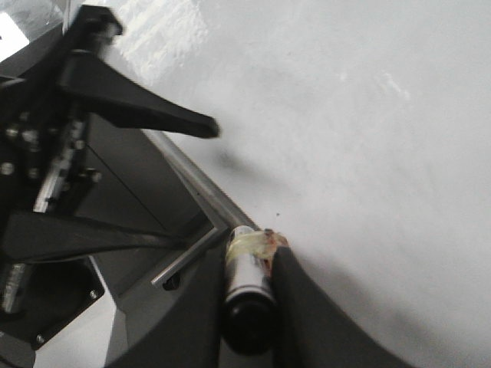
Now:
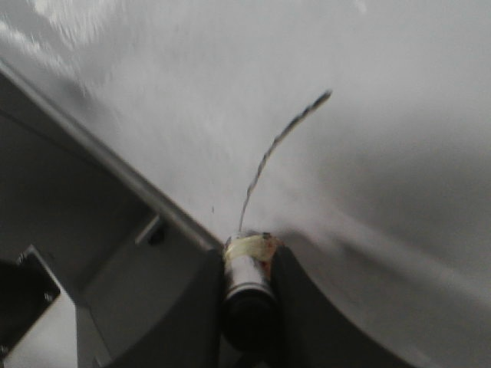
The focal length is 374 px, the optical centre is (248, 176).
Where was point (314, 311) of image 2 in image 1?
on the gripper
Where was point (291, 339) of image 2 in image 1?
on the gripper
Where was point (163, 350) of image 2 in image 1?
on the gripper
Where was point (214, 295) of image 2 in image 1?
on the gripper
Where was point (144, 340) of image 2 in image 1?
on the gripper
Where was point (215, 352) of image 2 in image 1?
on the gripper
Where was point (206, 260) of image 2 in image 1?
on the gripper
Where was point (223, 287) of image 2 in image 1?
on the gripper
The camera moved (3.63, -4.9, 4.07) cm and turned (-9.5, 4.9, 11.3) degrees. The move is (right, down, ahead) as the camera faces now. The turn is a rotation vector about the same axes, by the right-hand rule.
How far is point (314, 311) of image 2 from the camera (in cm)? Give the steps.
In image 1: it moves with the camera, so can't triangulate
Depth ≈ 7.8 cm
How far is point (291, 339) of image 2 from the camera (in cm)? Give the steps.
In image 1: it moves with the camera, so can't triangulate
Depth ≈ 7.2 cm
